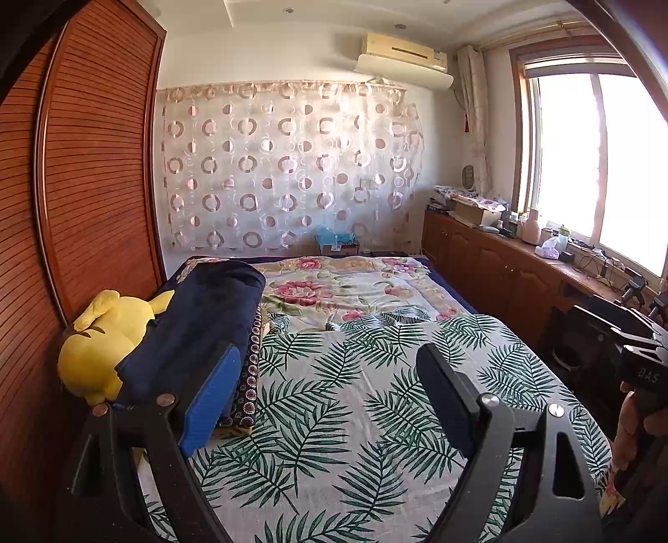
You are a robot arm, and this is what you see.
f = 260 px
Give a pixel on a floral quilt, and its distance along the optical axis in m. (x=347, y=288), 1.220m
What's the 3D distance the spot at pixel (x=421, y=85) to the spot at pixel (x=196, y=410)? 2.532m
